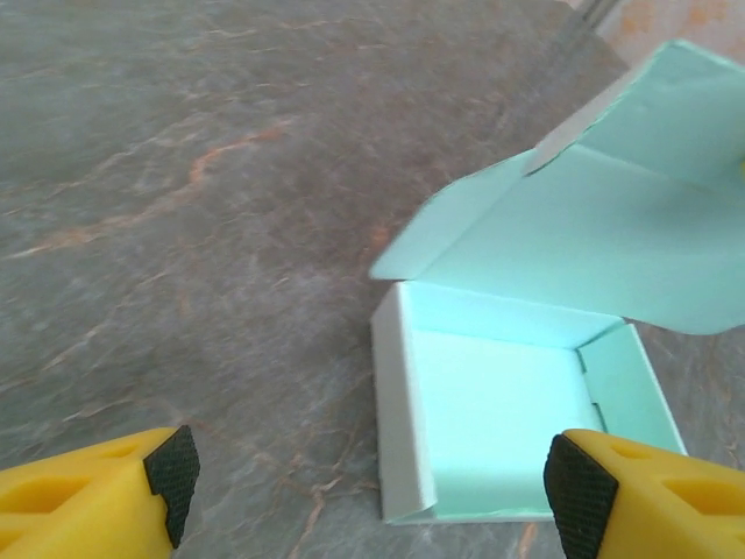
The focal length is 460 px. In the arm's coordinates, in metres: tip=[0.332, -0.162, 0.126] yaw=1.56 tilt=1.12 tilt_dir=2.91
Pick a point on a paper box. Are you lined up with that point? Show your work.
Paper box: pixel (501, 408)
Where the gripper would land, going straight down: (258, 525)
Offset right in the image: about 0.125 m
Offset up in the image: about 0.063 m
Image right, in the arm's axes = (cos(yaw), sin(yaw)) = (cos(1.56), sin(1.56)) = (0.011, 1.000)
Image up, in the arm's axes = (-sin(yaw), cos(yaw)) = (-1.000, 0.011)
Move = offset right * image right + offset up * image up = 0.125 * (0.011, 1.000) + 0.063 * (-1.000, 0.011) = (-0.062, 0.126) m
Target = tip + move = (0.332, -0.162) + (-0.062, 0.126) = (0.270, -0.036) m
Length of the move = sqrt((-0.062)^2 + 0.126^2) = 0.140 m
Lined up (within 0.02 m)? 0.140 >= 0.02, so no
